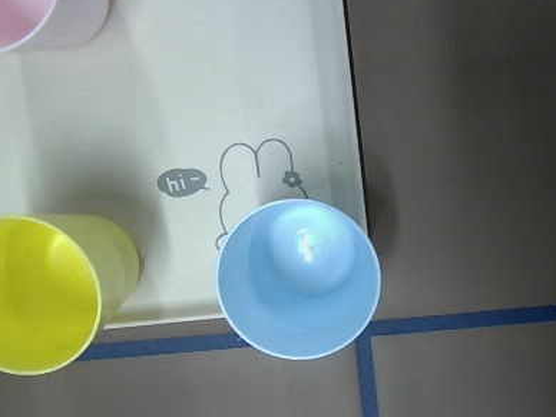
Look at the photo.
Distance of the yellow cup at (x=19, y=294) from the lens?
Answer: About 34.8 cm from the camera.
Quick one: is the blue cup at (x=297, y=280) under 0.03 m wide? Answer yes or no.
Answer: no
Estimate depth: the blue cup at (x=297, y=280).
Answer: Somewhere near 37.0 cm.
